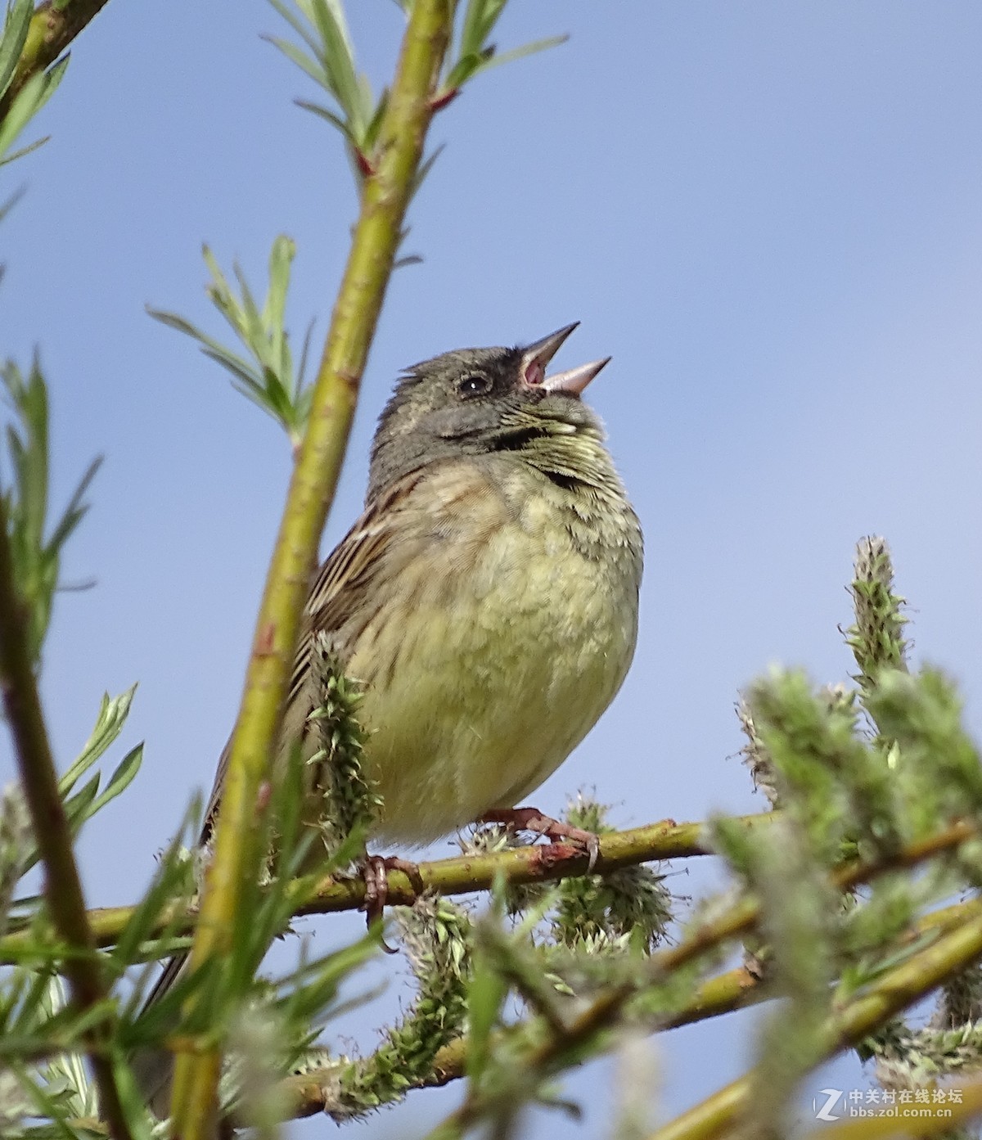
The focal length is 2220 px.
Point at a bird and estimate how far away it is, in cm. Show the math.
Position in the image: (475, 591)
Opposite edges: (412, 846), (539, 340)
Apparent size = √((539 - 412)² + (846 - 340)²) = 522 px
Physical size ≈ 7.5 cm
Depth = focal length × physical size / apparent size = 2220 × 7.5 / 522 = 31.9 cm
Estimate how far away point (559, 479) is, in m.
0.333
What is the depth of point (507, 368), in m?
0.387
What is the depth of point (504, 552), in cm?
31.2
